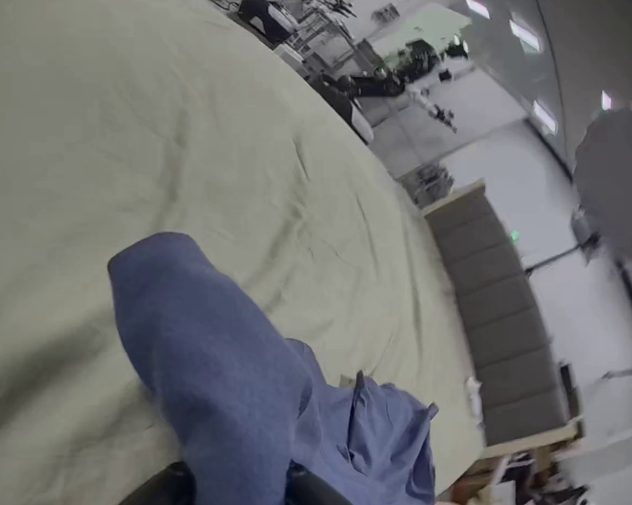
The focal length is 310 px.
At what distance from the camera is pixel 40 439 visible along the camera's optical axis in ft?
0.273

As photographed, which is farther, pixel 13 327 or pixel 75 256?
pixel 75 256

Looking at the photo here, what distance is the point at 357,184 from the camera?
29.20 inches

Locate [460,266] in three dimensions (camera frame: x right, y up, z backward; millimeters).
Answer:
(662, -38, -1353)

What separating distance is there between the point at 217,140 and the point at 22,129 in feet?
0.686

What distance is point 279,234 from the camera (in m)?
0.333

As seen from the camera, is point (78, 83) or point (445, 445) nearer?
point (78, 83)

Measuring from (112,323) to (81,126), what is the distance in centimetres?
16.4

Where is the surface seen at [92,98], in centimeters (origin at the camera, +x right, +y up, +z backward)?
(-18.0, 15.0, -20.8)

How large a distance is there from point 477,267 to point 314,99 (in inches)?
37.72

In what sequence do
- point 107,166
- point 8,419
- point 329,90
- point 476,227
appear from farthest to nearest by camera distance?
1. point 329,90
2. point 476,227
3. point 107,166
4. point 8,419

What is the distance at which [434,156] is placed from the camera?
2930 millimetres

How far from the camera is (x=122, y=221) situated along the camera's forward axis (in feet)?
0.594

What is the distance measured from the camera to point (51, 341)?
0.111 meters

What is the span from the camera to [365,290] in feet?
1.519

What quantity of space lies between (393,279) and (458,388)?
17.76 inches

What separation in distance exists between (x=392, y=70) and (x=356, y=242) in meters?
2.621

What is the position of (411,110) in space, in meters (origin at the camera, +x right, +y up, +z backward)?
(1.147, 1.650, -3.375)

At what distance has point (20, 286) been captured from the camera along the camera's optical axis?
4.25 inches

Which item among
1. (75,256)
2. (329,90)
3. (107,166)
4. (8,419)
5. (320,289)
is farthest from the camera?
(329,90)

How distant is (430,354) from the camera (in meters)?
0.649

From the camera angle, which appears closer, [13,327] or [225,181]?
[13,327]

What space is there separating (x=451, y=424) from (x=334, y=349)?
1.723 feet
